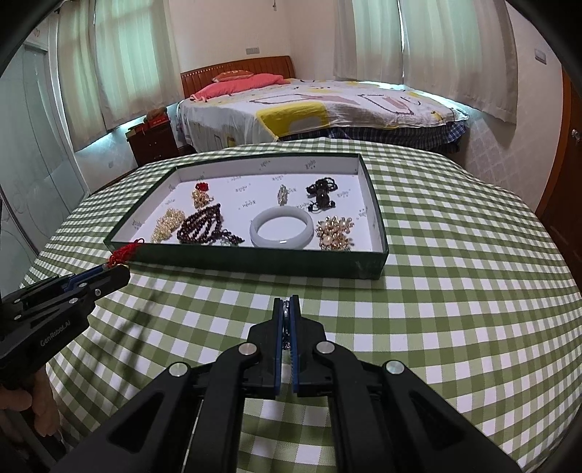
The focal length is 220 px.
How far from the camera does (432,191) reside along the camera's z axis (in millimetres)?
286

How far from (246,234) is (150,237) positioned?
0.147 metres

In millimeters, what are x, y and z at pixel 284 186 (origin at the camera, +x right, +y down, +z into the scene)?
(0, -94, 319)

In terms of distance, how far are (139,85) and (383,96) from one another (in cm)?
228.5

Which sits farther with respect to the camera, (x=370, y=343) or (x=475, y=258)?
(x=475, y=258)

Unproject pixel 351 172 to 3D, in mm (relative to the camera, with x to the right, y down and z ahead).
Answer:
(106, -121, 325)

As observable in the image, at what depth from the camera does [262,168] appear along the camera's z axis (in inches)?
13.78

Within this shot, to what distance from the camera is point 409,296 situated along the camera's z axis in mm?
171

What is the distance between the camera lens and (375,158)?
358 millimetres

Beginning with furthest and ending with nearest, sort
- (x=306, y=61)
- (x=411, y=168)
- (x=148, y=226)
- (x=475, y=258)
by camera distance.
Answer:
(x=306, y=61) > (x=411, y=168) > (x=148, y=226) > (x=475, y=258)

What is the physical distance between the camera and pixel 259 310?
7.12 inches

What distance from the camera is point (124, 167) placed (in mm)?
1939

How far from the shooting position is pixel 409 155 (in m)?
0.434

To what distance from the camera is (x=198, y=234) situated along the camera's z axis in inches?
10.15

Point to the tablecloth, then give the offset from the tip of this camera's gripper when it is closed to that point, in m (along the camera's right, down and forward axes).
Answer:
(455,291), offset (0.162, 0.003, 0.035)

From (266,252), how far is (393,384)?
0.467 ft

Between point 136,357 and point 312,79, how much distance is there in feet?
9.378

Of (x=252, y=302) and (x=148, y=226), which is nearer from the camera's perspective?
(x=252, y=302)
